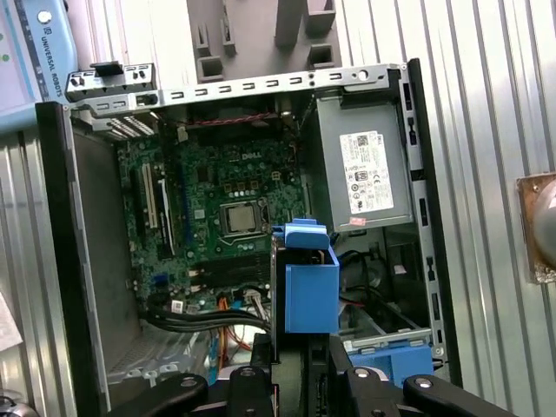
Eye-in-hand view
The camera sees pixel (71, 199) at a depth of 0.310 meters.
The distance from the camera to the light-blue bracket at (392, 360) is 0.322 meters.
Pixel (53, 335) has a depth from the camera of 0.473 meters.
